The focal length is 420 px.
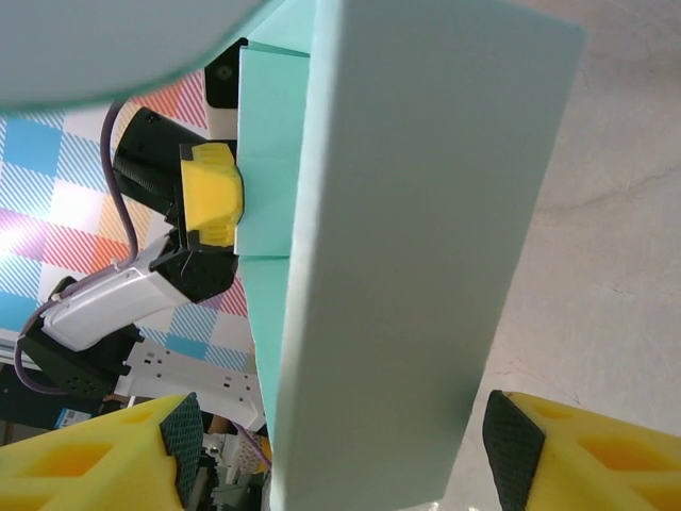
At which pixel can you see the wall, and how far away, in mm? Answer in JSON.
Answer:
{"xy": [607, 234], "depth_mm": 302}

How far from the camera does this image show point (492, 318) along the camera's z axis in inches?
3.19

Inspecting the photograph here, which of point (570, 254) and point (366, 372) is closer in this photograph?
point (366, 372)

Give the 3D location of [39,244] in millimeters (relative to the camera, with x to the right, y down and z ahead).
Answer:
(-507, -22, 710)

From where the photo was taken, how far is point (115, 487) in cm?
6.0

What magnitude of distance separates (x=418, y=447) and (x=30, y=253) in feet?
2.72

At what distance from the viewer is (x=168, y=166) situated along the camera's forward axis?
1.018ft

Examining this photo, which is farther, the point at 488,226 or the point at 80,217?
the point at 80,217

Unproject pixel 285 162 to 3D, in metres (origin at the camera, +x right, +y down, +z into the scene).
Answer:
(-0.024, -0.045, 0.200)

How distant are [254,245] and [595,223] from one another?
0.857ft

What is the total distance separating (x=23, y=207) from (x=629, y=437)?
845mm

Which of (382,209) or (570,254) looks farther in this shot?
(570,254)

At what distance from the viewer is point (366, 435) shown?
3.26 inches

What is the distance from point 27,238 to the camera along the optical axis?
0.70 metres

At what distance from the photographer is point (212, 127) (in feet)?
0.83

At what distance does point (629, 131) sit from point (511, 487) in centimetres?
32.7

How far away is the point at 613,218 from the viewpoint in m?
0.30

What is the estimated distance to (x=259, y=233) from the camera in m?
0.21
